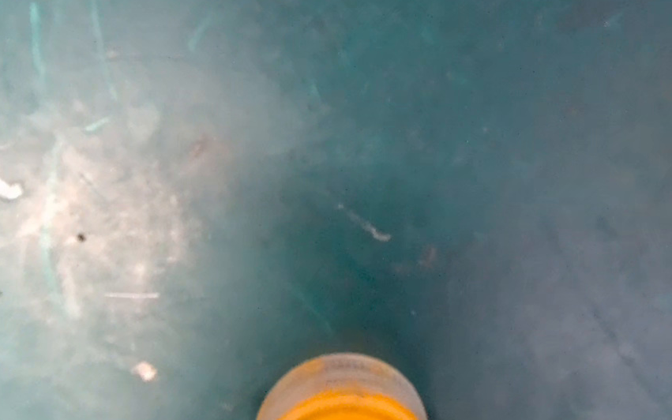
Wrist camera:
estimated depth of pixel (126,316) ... 9.8 cm
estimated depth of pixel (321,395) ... 8.9 cm
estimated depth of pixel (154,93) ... 8.8 cm
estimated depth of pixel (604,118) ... 9.5 cm
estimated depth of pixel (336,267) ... 9.8 cm
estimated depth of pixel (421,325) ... 10.2 cm
